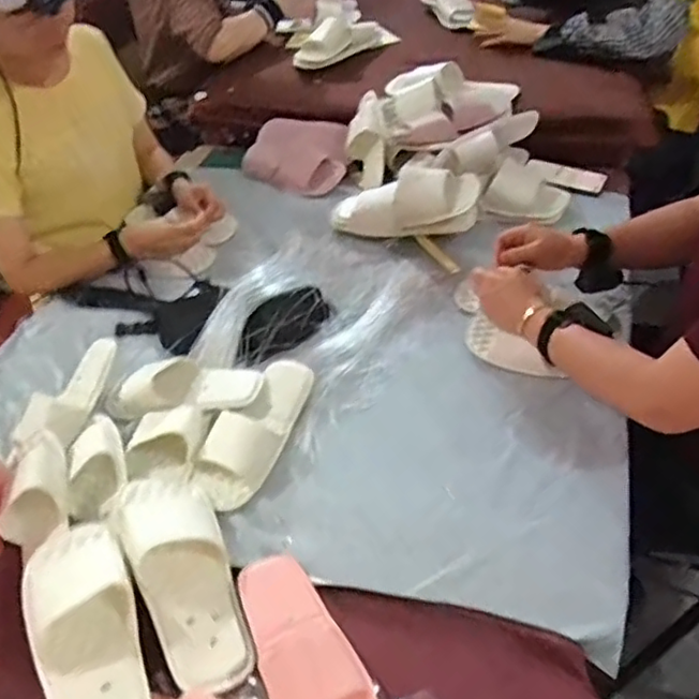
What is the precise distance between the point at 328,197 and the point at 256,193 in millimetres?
140

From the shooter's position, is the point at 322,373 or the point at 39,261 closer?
the point at 322,373

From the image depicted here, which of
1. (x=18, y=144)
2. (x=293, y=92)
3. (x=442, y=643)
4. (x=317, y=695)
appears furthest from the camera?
(x=293, y=92)

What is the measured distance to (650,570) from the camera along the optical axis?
98.5 cm

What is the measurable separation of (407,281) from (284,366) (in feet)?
0.834

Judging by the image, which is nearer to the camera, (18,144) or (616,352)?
(616,352)

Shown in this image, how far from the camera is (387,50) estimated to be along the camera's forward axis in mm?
1440

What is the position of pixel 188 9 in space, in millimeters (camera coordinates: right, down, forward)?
(-343, -723, 1433)

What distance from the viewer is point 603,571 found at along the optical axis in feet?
2.455

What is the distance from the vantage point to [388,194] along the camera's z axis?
113.7cm

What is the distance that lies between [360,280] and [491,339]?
0.241 meters

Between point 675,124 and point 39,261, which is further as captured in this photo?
point 675,124

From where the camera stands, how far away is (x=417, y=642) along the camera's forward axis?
28.78 inches

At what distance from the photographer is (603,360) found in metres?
0.778

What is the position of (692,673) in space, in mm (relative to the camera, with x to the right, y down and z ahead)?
(607, 574, 1195)

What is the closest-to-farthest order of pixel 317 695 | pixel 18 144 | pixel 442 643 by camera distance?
1. pixel 317 695
2. pixel 442 643
3. pixel 18 144

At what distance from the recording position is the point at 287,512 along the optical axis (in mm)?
829

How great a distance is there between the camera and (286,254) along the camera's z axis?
111.2 centimetres

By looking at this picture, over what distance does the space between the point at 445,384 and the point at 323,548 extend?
284mm

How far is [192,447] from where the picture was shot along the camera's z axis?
868mm

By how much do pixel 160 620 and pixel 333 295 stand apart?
54.1cm

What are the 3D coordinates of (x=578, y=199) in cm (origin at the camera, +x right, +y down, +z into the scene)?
(39.6, -25.9, 116.9)

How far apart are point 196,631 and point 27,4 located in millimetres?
807
